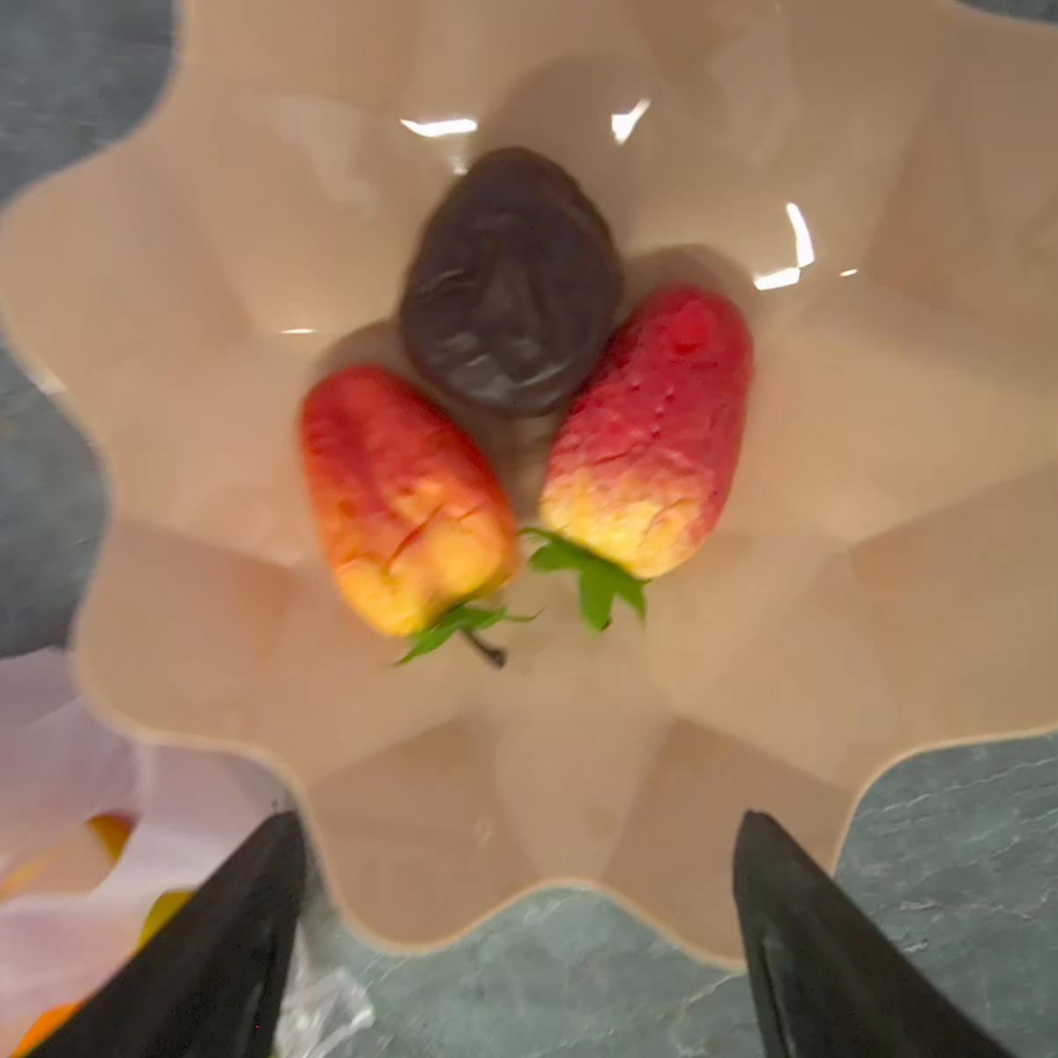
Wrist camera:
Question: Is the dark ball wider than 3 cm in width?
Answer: Yes

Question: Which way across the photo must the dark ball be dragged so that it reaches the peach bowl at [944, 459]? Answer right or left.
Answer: Right

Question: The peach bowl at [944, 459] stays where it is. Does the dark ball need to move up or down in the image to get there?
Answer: Down

